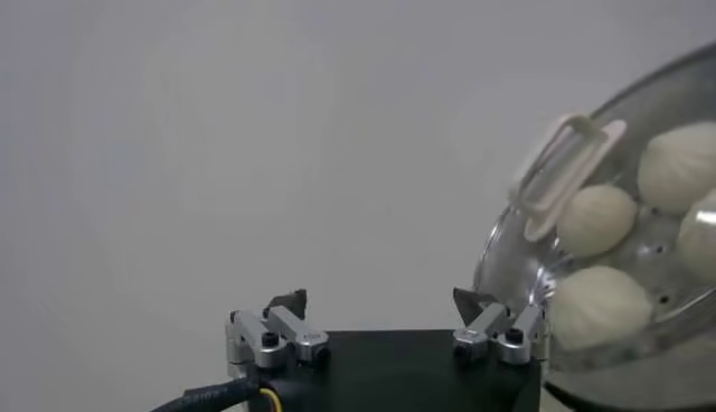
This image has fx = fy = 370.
Distance from camera to point x=410, y=293 minus distance to point x=483, y=270: what is it? Reply in plain English.

18.9 centimeters.

What depth would a depth sensor at the camera report for point x=47, y=290? Reply in plain English.

About 57.9 centimeters from the camera.

Please verify whether the lens is less than 44 centimeters from point x=431, y=189.

Nope

